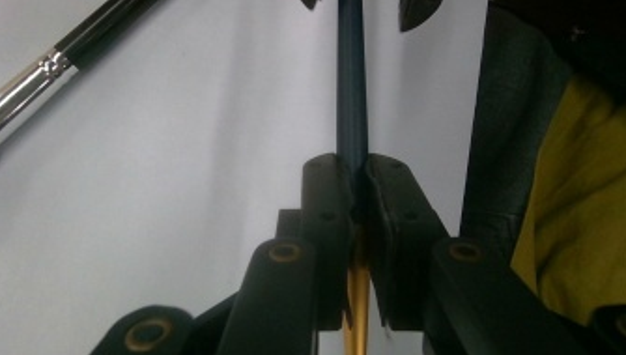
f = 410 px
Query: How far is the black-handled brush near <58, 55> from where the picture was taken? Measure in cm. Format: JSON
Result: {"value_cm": 15.0}
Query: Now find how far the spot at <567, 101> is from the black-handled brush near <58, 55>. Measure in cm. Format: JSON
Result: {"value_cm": 28.5}
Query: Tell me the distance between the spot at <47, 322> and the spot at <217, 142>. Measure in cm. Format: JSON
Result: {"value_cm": 8.8}
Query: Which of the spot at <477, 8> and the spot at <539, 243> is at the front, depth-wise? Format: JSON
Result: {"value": "spot at <477, 8>"}
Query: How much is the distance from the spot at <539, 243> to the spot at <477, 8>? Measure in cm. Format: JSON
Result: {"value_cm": 14.6}
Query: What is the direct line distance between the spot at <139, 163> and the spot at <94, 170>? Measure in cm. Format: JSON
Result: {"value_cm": 1.7}
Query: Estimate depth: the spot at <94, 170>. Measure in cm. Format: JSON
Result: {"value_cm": 15.6}
